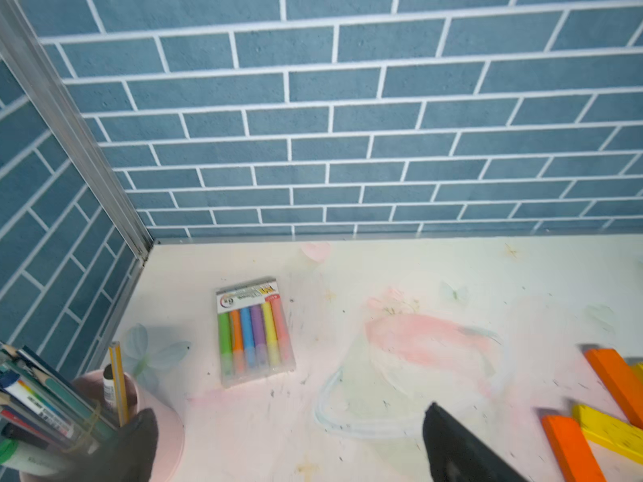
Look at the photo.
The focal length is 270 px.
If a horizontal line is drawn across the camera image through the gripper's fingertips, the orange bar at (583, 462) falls below it.
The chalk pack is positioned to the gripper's left.
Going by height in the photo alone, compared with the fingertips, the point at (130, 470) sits lower.
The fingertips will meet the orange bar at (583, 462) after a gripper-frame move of 30.4 centimeters right, 21.4 centimeters down and 9.5 centimeters forward.
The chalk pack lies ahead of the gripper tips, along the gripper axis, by 23.6 centimeters.
